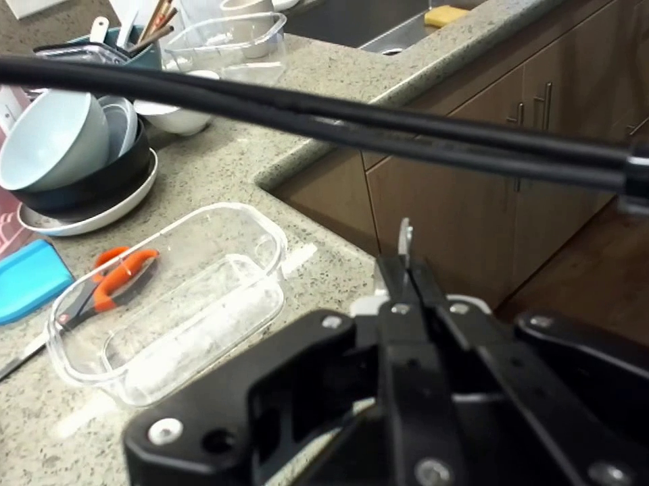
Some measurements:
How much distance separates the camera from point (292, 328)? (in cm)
11.8
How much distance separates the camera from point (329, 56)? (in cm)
83.0
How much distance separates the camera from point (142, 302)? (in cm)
47.1
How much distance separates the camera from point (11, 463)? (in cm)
36.9
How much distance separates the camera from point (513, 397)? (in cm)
8.9
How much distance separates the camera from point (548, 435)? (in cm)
7.7
